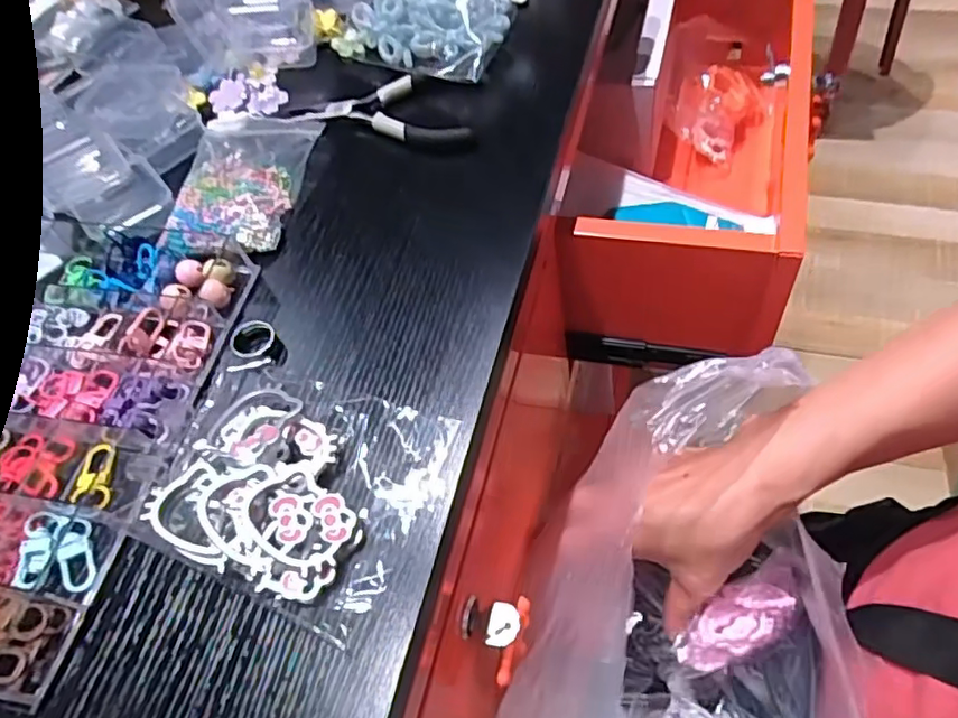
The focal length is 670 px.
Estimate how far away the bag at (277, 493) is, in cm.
26.7
